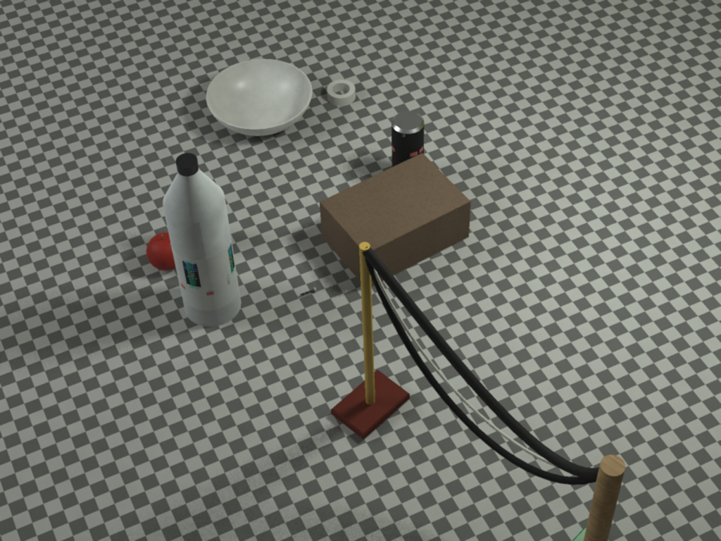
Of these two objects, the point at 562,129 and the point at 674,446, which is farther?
the point at 562,129

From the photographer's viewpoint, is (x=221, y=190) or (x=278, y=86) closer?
(x=221, y=190)

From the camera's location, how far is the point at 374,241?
191.7 centimetres

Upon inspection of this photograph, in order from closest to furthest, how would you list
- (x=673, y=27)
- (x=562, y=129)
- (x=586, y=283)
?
(x=586, y=283) → (x=562, y=129) → (x=673, y=27)

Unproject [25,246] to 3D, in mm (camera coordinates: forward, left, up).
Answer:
(2043, 546, 38)

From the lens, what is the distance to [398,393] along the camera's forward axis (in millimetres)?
1813

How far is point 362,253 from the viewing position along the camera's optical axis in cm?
155.5

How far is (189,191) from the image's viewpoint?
1.731 meters

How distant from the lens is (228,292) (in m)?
1.885

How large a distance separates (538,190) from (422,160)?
21.3 centimetres

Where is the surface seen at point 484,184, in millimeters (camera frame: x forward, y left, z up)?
(2108, -209, 145)

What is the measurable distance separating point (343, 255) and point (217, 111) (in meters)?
0.407

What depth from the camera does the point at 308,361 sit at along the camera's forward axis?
1.875 m

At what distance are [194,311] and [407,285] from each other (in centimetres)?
33.4

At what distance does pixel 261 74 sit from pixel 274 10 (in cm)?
22.8

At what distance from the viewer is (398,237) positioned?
192.1cm

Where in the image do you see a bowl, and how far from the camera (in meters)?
[259,96], 2.263 meters

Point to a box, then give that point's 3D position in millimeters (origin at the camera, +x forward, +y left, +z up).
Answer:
[396,216], at (1949, -56, 84)

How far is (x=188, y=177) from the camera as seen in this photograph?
1.721 metres
